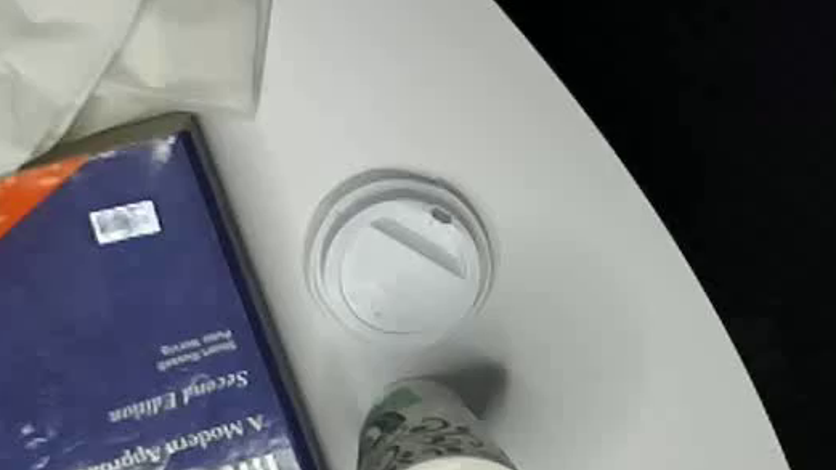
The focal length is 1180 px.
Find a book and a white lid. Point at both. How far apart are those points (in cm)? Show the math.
Book: at (21, 324), depth ~ 51.0 cm
White lid: at (400, 244), depth ~ 55.8 cm
Offset across the image ~ 16.4 cm
Depth offset = 55.8 - 51.0 = 4.8 cm
Total distance = sqrt(offset across the image**2 + depth offset**2) = sqrt(16.4**2 + 4.8**2) = 17.1 cm
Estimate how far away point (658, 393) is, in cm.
65.1
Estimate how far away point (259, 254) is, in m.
0.560
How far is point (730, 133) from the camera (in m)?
1.486
